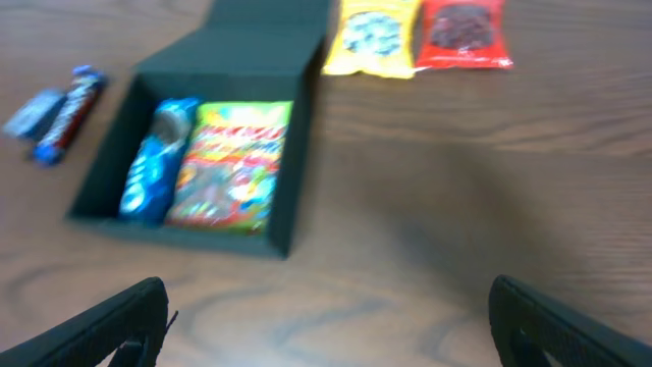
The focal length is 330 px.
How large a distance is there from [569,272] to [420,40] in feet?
1.087

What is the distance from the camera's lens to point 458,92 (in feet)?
1.355

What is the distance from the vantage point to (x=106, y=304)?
3.01 inches

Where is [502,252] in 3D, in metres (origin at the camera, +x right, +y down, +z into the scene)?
(0.178, 0.070, 0.325)

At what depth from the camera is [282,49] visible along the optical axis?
1.358 ft

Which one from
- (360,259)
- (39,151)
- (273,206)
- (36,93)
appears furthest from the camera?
(36,93)

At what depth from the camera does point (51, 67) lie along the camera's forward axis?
1.684ft

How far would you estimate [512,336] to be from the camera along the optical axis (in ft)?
0.267

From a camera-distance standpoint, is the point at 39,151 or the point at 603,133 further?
the point at 39,151

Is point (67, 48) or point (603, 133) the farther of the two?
point (67, 48)

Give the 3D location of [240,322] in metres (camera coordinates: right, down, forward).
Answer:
(-0.080, 0.138, 0.323)

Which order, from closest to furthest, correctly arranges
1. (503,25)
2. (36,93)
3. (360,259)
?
(360,259)
(503,25)
(36,93)

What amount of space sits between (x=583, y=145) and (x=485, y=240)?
0.164 metres

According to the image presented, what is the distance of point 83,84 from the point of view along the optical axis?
45.4 cm

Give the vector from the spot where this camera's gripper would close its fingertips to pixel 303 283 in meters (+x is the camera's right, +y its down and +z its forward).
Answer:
(-0.020, 0.068, 0.238)

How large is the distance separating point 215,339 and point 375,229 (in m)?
0.192

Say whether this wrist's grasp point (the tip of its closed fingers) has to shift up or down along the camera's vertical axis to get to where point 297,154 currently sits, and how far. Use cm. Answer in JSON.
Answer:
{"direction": "up", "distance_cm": 6.4}

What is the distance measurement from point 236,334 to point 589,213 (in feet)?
1.221

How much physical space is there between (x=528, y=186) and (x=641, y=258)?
113 millimetres

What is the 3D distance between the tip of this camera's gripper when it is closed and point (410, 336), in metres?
0.247

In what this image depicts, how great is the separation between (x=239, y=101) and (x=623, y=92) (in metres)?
0.457

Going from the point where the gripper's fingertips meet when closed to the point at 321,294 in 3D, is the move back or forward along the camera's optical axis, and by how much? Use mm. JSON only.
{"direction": "forward", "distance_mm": 232}

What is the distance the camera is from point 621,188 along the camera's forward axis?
13.35 inches

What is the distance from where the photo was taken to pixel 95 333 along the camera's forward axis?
0.229ft

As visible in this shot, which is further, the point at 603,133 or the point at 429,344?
the point at 603,133

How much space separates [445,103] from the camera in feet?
1.336

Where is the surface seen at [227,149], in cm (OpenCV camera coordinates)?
(-11.1, -3.8, 38.7)
